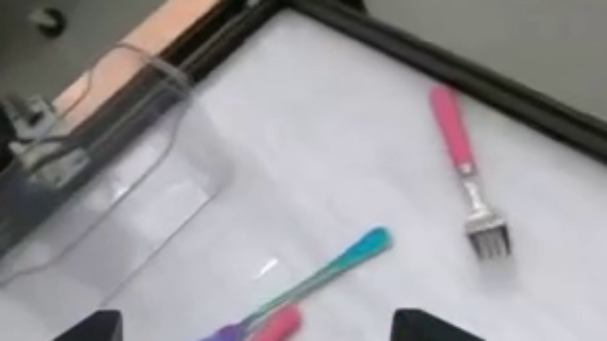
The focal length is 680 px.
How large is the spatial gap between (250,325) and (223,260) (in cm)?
7.4

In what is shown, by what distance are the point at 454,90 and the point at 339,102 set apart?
103 millimetres

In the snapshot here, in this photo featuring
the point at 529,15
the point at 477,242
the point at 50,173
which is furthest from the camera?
the point at 529,15

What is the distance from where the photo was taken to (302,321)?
0.52 meters

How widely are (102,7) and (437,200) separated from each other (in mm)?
2490

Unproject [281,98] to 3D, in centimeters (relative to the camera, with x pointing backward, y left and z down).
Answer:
(-68.3, 2.5, -7.1)

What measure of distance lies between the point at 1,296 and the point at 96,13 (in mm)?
2270

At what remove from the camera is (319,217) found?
575mm

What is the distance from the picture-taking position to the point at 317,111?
654 mm

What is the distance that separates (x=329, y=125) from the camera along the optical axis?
2.089ft

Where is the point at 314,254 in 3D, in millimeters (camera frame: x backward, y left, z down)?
(-552, -7, 69)

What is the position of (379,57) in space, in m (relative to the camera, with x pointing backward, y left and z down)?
(-0.669, -0.068, -0.106)

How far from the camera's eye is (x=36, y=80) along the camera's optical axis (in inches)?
101.88

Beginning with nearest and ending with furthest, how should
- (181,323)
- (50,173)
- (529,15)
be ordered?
1. (181,323)
2. (50,173)
3. (529,15)

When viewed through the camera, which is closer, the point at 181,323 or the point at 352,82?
the point at 181,323

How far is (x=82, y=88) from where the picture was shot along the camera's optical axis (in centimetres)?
82.9

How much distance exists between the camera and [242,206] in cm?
61.2

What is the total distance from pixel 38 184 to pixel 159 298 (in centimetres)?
22.2

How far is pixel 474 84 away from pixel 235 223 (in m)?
0.23

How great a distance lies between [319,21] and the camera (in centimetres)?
73.5

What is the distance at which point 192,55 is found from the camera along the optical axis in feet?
2.50

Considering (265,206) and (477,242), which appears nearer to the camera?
(477,242)

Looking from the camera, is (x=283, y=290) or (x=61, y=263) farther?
(x=61, y=263)
